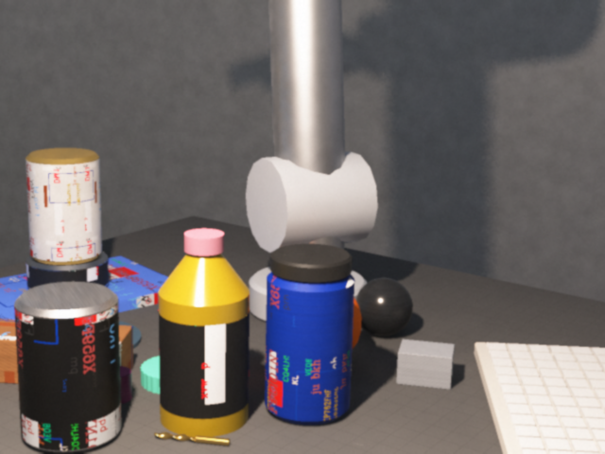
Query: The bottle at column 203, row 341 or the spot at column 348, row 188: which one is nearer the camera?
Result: the bottle at column 203, row 341
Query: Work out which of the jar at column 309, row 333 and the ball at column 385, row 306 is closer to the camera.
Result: the jar
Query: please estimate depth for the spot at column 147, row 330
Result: roughly 949 millimetres
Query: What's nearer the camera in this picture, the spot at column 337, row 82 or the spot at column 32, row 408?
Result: the spot at column 32, row 408
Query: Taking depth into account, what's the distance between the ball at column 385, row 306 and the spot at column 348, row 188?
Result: roughly 123 millimetres
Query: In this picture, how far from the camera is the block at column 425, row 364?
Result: roughly 829 millimetres
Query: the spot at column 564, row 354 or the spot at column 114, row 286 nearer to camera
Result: the spot at column 564, row 354
